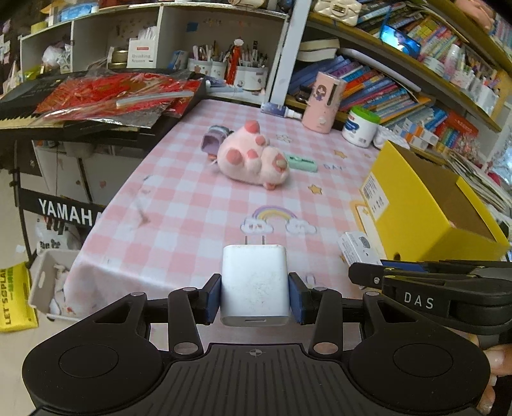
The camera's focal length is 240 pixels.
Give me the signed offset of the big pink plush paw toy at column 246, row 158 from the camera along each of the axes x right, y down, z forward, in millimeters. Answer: (-15, -89, 333)
